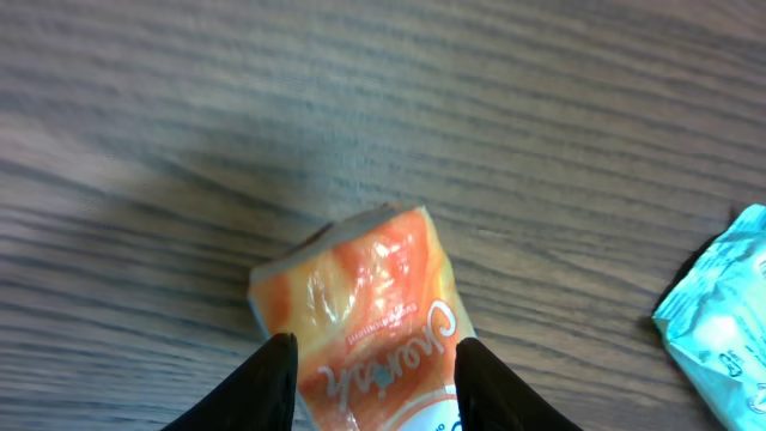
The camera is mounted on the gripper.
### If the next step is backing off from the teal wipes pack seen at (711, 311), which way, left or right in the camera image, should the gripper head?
Left.

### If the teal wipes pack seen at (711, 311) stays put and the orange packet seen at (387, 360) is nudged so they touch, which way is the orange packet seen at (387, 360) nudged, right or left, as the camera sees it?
Right.

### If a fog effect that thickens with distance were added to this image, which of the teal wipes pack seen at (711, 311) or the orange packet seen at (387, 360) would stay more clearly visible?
The orange packet.

